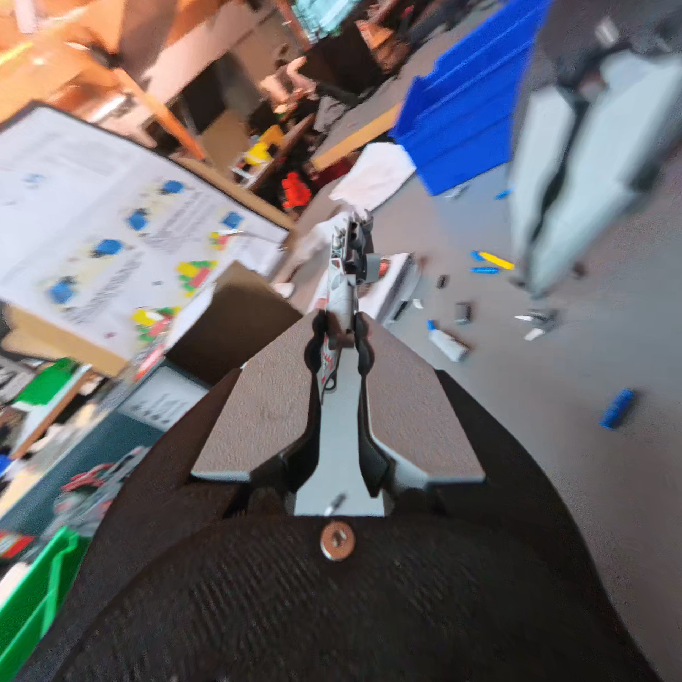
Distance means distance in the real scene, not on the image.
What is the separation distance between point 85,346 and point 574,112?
0.474m

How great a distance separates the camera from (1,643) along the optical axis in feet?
0.784

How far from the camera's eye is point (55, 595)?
0.196 meters

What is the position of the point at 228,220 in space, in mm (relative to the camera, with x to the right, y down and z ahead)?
(-176, -188, 448)

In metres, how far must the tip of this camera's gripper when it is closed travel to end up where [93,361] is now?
0.347

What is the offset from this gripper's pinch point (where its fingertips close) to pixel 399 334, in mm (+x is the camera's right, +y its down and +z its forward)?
(60, 9, 140)

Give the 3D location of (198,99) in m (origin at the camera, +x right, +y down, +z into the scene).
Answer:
(-0.752, -1.272, 1.505)

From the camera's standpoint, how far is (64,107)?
15.623 ft

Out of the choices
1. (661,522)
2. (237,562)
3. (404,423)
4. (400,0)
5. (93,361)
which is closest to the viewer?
(237,562)

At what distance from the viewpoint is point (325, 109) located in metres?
2.875

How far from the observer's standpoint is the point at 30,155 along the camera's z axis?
41.0cm

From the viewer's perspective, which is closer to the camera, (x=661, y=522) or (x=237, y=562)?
(x=237, y=562)

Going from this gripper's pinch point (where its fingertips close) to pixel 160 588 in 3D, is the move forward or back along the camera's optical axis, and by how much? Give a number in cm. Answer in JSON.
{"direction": "back", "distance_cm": 10.8}

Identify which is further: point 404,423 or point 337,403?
point 337,403

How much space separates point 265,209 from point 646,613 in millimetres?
550

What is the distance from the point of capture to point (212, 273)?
0.416 metres

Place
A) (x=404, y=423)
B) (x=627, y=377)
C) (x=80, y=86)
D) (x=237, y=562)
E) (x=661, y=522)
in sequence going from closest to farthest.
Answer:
(x=237, y=562) < (x=404, y=423) < (x=661, y=522) < (x=627, y=377) < (x=80, y=86)

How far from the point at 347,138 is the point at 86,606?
80.3 centimetres

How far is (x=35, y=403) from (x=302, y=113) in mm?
4872

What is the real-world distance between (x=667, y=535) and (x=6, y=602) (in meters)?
0.453

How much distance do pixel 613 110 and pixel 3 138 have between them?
0.703 meters

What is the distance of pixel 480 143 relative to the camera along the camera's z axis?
0.335m

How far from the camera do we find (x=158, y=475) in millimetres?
64

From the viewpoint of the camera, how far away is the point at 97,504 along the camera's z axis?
27.9 cm

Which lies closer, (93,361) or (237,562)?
(237,562)

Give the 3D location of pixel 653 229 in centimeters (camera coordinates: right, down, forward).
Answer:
(21.9, -7.8, 20.0)

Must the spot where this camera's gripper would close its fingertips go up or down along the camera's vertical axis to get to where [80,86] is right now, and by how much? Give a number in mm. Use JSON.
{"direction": "up", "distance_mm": 4303}
